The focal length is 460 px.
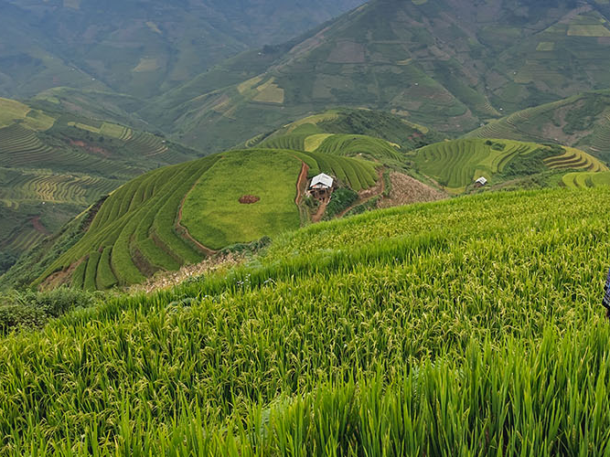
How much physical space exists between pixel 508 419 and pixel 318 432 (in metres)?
1.05

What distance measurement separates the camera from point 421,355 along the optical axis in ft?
14.9

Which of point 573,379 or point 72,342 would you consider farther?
point 72,342

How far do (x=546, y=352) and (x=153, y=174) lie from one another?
245ft

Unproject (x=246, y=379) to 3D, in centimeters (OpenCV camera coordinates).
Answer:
(-46, 137, 452)

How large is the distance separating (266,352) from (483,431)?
2988 millimetres

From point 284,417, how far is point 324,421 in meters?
0.21

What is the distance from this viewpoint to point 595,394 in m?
2.18

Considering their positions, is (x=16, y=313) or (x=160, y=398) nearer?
(x=160, y=398)

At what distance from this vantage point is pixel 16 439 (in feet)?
13.3

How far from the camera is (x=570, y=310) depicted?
445 centimetres

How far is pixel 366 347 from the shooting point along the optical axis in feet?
15.2

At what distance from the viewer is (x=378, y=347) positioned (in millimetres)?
4773

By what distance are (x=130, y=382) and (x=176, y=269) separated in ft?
129

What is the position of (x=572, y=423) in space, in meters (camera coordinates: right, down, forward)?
(1.35, 1.01, 2.09)

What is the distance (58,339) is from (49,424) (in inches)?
56.0

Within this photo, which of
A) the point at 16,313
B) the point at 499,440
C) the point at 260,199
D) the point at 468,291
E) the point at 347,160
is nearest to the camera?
the point at 499,440

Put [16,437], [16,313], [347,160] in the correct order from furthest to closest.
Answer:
[347,160], [16,313], [16,437]

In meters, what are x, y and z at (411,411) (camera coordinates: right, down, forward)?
(0.62, 1.07, 2.63)

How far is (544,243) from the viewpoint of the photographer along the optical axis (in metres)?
7.22

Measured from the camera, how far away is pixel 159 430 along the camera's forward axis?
2877mm

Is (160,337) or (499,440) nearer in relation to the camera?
(499,440)

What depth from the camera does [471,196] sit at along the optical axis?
66.6 ft
